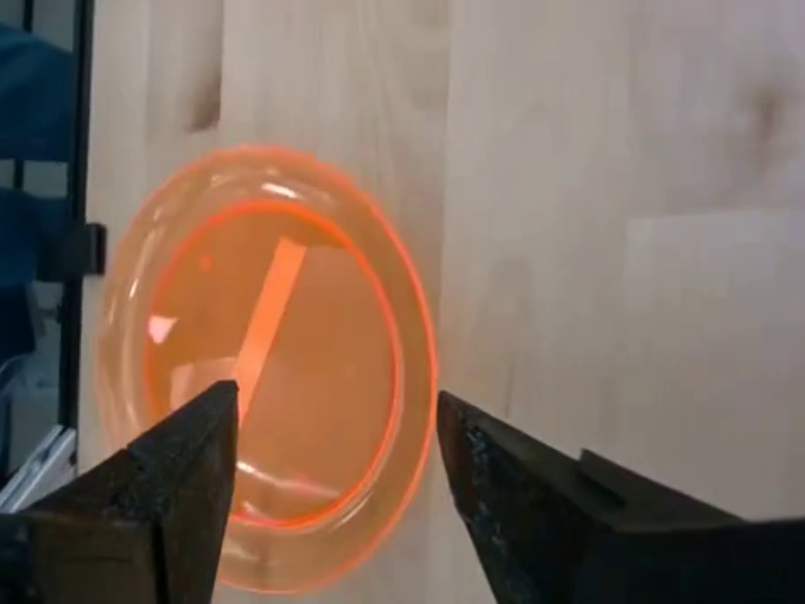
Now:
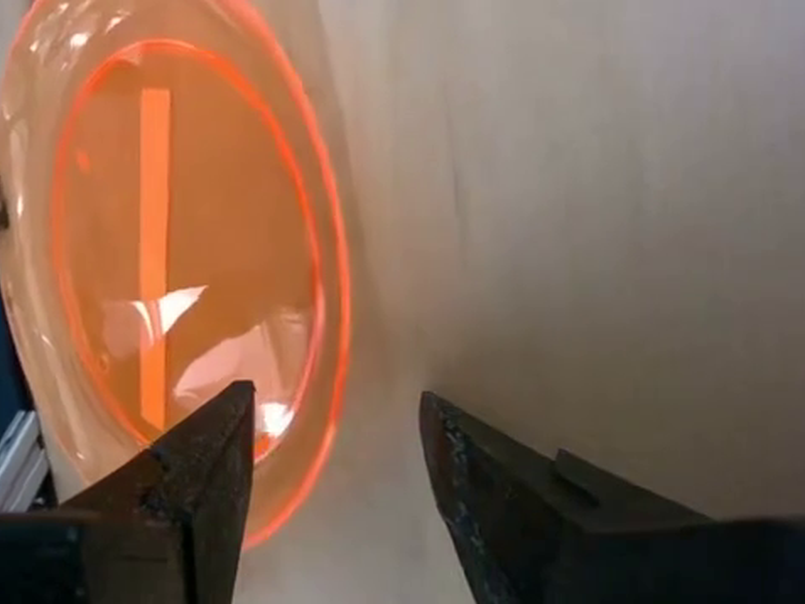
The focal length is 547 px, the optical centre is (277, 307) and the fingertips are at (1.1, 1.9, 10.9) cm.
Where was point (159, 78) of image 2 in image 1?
[302, 235]
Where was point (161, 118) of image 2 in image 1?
[292, 264]
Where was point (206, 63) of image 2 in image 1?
[346, 243]
